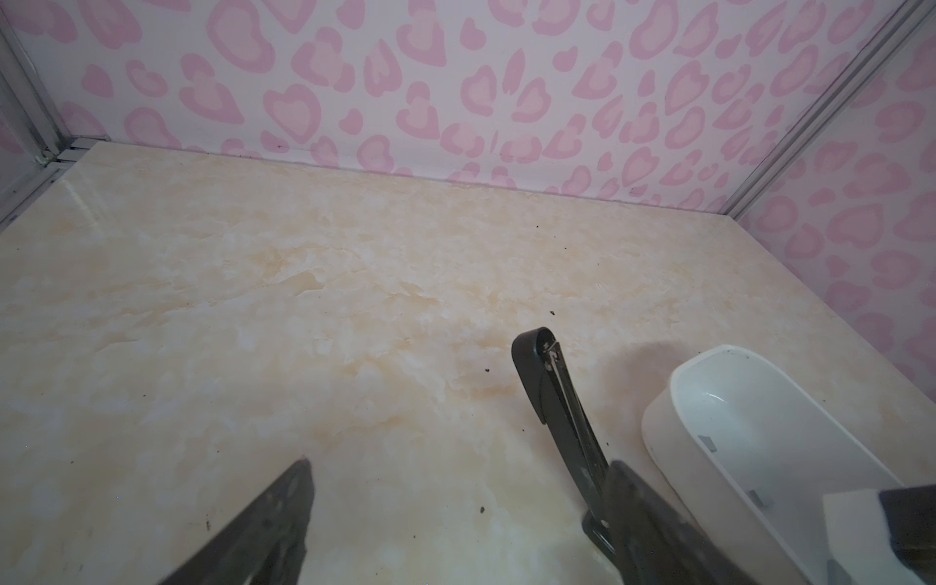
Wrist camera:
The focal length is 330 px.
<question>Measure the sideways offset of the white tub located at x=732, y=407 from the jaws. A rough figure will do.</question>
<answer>right 31 cm</answer>
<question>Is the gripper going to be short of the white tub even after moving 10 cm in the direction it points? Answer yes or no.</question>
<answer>yes</answer>
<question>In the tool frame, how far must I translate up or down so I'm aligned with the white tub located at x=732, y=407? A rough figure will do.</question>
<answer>down 18 cm</answer>
